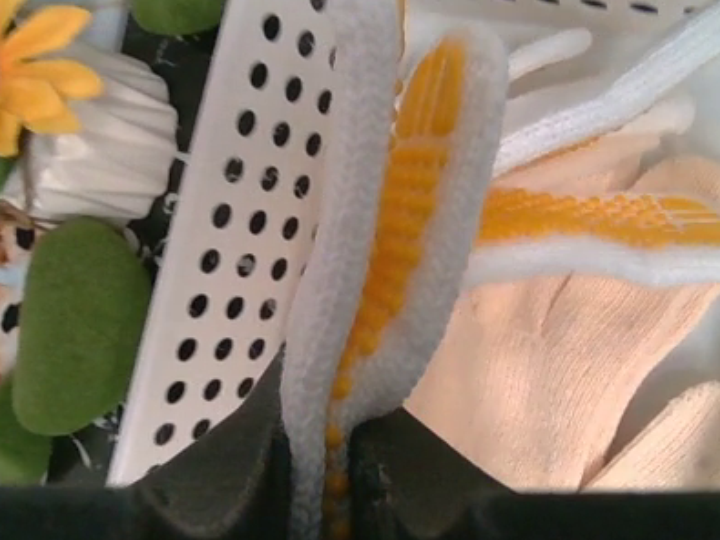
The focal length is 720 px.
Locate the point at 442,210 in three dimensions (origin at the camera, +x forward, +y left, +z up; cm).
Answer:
(9.2, -1.0, 0.8)

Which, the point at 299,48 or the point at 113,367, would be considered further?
the point at 113,367

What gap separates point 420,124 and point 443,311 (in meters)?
0.026

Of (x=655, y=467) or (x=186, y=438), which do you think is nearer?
(x=655, y=467)

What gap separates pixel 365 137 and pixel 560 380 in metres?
0.155

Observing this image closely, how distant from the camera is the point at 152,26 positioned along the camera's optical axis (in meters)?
0.322

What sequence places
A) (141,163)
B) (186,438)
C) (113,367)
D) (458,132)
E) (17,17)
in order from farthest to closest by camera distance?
(141,163) > (113,367) > (17,17) > (186,438) > (458,132)

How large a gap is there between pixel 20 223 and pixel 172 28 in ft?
0.387

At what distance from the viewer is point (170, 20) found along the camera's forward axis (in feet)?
1.031

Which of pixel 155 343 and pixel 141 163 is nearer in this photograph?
pixel 155 343

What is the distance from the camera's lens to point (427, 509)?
71 millimetres

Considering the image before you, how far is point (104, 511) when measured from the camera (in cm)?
3.4

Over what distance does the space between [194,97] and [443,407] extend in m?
0.190

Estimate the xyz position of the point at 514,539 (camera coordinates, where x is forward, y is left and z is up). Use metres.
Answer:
(0.033, -0.007, -0.013)

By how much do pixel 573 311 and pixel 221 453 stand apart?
0.515 ft

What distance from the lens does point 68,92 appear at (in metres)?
0.250

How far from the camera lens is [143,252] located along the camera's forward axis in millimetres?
349

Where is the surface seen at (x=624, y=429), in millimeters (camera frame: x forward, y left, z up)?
(214, -78, -47)

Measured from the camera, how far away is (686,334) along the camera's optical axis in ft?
0.662

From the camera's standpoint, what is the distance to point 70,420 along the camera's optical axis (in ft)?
1.067

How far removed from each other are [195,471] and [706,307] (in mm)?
165

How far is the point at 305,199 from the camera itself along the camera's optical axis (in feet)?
0.816

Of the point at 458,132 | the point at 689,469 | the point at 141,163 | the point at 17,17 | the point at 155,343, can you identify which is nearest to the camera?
the point at 458,132
